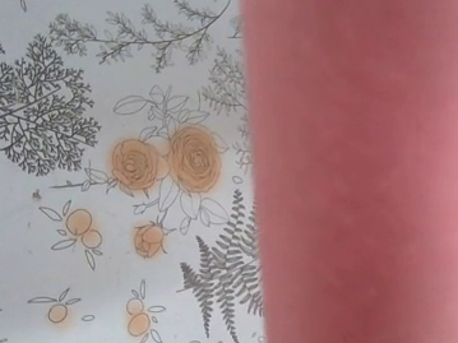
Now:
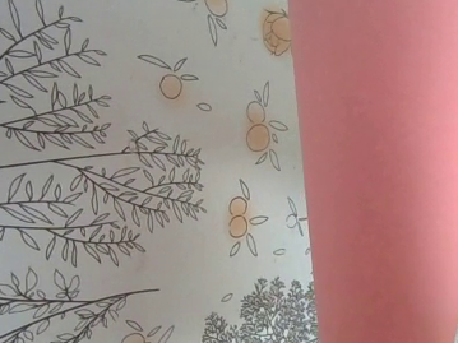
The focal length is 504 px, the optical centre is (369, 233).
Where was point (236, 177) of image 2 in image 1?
out of view
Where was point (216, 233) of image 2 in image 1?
out of view
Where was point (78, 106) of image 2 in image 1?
out of view
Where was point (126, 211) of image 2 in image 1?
out of view
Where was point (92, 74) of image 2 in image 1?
out of view
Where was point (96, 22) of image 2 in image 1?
out of view
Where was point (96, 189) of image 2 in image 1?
out of view
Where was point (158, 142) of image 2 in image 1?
out of view
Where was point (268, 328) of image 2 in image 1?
out of view
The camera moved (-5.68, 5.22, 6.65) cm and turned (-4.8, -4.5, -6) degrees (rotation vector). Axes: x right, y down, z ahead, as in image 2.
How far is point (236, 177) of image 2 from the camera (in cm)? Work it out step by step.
Match in image 1: out of view, so can't triangulate
Depth by eye ≈ 19.7 cm
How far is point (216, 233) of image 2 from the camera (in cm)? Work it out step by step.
Match in image 1: out of view, so can't triangulate
Depth by eye ≈ 19.2 cm
